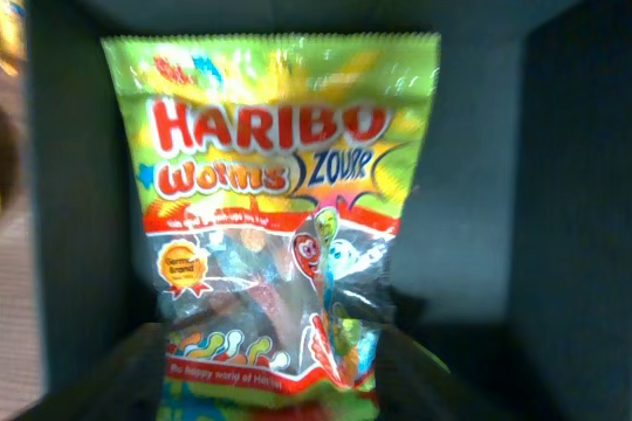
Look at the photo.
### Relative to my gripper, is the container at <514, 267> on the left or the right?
right

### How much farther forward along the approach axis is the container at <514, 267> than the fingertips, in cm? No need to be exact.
roughly 8 centimeters

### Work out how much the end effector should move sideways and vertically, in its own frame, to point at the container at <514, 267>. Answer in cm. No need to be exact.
right by 12 centimeters, down by 3 centimeters

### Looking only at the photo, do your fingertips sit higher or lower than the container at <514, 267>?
lower

